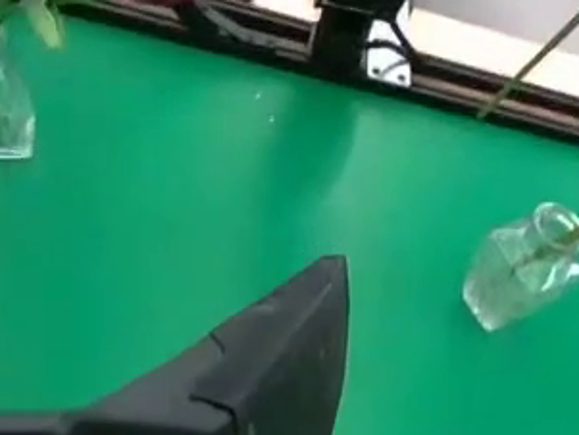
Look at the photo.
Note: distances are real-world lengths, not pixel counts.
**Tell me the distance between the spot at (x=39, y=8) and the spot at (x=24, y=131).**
About 0.173 metres.

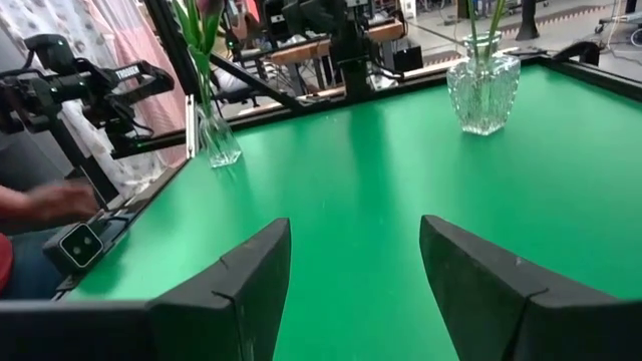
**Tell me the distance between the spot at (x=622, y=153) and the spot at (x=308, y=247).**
About 0.347 metres.

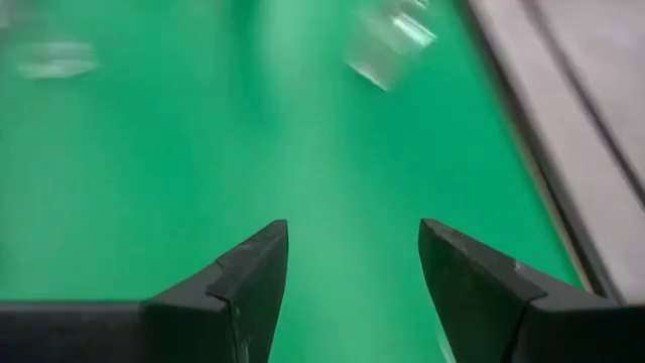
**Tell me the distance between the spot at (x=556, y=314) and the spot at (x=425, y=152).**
About 0.428 metres.

